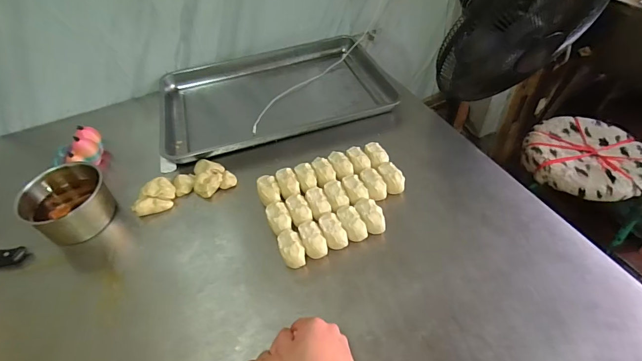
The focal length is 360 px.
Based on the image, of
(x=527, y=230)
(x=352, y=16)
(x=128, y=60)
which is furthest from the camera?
(x=352, y=16)

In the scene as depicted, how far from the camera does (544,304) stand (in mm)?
584

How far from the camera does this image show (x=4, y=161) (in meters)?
1.083

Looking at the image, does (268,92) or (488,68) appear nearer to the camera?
(488,68)

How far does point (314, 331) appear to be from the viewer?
47.0cm

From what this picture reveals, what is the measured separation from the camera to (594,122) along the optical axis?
3.595ft

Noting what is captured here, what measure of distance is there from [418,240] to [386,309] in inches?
6.08

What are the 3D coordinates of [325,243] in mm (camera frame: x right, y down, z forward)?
(9, 115, 668)

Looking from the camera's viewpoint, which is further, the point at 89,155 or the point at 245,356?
the point at 89,155

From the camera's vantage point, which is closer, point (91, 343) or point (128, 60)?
point (91, 343)

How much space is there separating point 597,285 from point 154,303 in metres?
0.752

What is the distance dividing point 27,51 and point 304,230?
2.911ft

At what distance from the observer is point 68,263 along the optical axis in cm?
84.9

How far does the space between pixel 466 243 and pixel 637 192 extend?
60.2 cm

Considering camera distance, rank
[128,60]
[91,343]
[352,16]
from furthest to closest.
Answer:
[352,16] > [128,60] > [91,343]

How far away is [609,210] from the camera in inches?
50.38

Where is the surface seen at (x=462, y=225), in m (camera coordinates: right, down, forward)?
(0.279, 0.088, 0.713)

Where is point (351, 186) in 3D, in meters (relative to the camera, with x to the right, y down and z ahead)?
(0.063, 0.011, 0.741)

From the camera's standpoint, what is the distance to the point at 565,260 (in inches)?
24.83

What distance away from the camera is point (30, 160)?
3.666 ft

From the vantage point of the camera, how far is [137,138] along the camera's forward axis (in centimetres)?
104.1

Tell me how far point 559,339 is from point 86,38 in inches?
48.58

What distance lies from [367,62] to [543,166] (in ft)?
1.900
